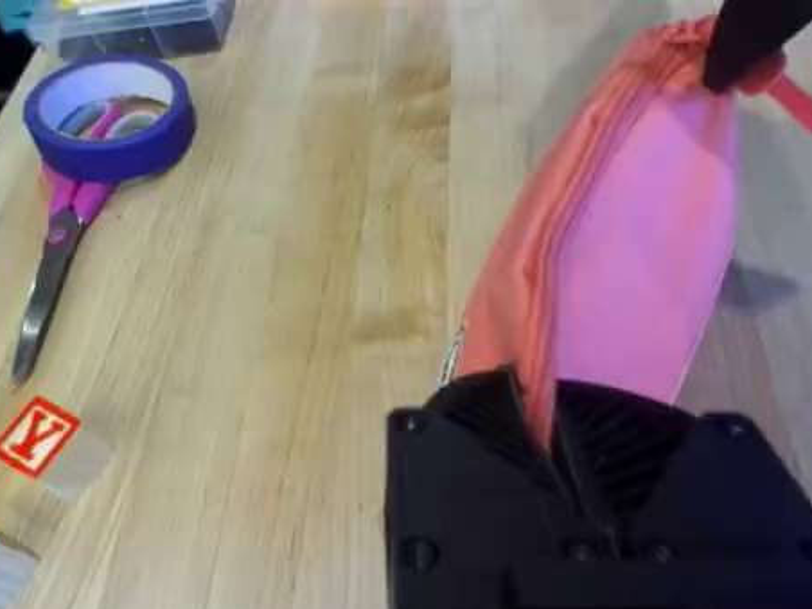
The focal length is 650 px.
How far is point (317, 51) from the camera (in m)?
0.449
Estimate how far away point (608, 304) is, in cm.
19.4
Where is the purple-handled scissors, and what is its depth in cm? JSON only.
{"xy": [78, 196], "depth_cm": 38.7}
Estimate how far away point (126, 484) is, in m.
0.293
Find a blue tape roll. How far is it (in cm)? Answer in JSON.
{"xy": [105, 78], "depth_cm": 42.5}
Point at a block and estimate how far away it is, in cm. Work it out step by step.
Pixel: (45, 446)
Opposite edges: (15, 419), (90, 480)
Size in the image = √((90 − 15)² + (480 − 419)²) = 97 px
Real size ≈ 4.1 cm
Depth = focal length × real size / size in the image = 650 × 4.1 / 97 = 27.5 cm
